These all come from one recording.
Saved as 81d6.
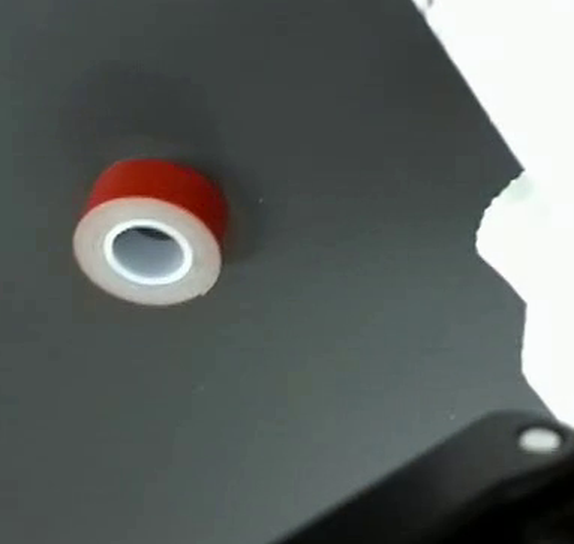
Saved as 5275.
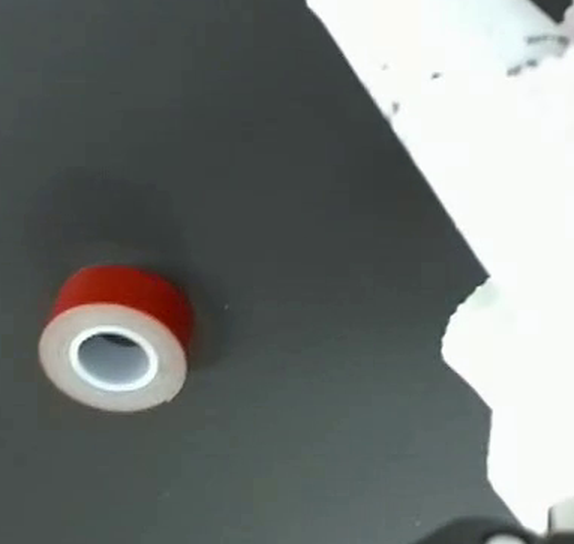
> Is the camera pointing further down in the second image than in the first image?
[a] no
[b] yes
[a] no
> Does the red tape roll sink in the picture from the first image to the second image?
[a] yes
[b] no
[a] yes
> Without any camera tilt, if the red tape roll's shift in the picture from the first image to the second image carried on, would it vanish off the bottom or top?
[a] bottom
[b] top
[a] bottom
